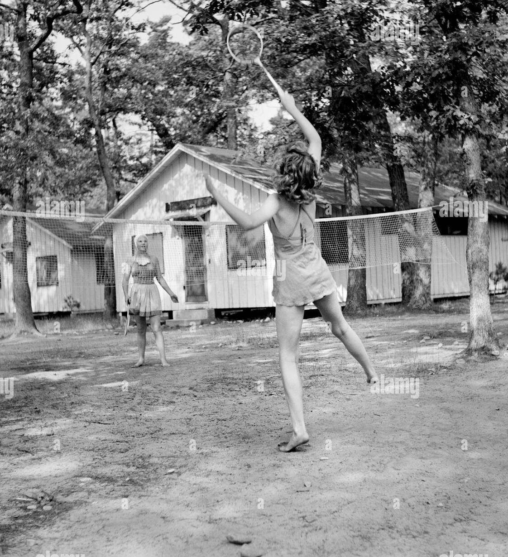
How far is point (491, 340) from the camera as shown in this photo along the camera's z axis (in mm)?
9159

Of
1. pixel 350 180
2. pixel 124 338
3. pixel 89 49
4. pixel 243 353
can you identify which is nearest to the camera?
pixel 243 353

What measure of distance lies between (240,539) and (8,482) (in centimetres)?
200

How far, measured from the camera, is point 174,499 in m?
4.16

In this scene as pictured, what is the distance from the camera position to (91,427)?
628 cm

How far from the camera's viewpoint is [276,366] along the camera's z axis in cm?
982

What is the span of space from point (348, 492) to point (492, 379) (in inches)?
161

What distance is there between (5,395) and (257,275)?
12469 millimetres

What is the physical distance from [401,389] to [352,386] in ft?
2.07

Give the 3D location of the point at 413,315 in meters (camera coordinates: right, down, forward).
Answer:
(4.08, 0.95, 17.73)

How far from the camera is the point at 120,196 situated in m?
39.4

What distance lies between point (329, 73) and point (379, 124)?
428 cm

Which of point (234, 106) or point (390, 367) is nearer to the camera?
point (390, 367)

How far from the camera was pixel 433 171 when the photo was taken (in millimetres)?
20469

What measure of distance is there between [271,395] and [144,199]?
1707 centimetres

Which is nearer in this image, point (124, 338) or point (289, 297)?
point (289, 297)

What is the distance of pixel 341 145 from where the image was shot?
1268 centimetres

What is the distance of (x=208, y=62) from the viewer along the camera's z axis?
22649mm

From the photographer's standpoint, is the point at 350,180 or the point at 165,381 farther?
the point at 350,180

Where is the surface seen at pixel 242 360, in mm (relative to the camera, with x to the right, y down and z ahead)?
(-172, 1270, 10803)

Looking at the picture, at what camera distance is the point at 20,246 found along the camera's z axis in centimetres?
1799

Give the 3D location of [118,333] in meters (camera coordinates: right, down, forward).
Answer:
(-3.54, 1.44, 18.22)

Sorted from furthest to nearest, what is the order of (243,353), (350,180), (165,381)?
(350,180), (243,353), (165,381)
